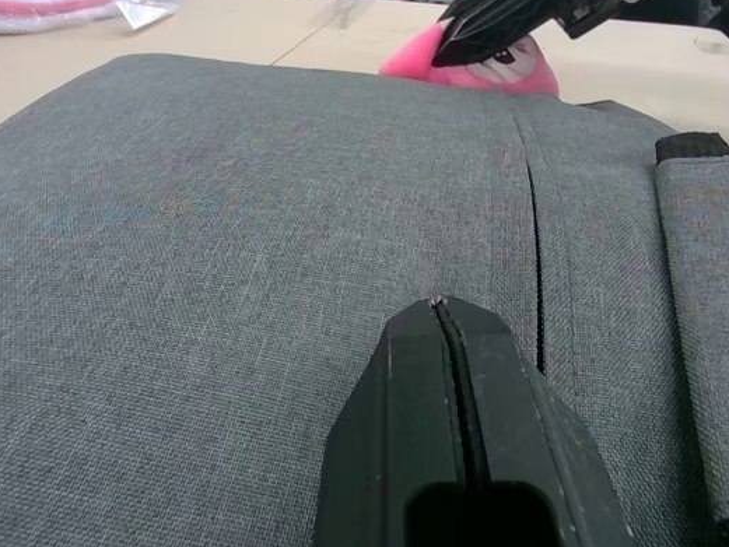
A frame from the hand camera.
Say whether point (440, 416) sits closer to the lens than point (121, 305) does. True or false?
True
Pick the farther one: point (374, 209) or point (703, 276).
Point (374, 209), I'd say.
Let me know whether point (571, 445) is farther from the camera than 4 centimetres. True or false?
True
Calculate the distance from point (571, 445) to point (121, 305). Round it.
~9 centimetres
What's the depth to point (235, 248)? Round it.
The camera is 12 centimetres from point (235, 248).
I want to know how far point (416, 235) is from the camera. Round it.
Estimated at 12 centimetres.
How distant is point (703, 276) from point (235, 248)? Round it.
Roughly 10 centimetres in a straight line.
